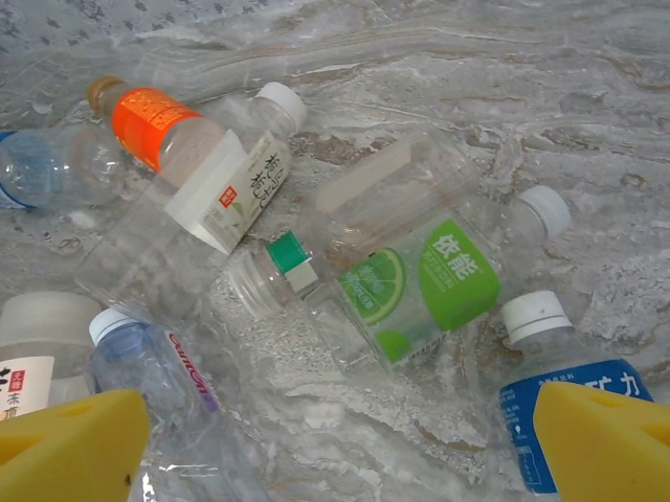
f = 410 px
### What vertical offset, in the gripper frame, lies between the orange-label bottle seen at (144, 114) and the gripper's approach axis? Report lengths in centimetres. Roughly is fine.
Go 3 cm up.

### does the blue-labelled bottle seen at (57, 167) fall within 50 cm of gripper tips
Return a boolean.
true

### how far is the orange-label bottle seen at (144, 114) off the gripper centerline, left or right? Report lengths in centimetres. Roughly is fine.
Around 15 cm left.

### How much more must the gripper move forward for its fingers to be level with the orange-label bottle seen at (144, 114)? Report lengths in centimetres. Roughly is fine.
The orange-label bottle seen at (144, 114): 25 cm.

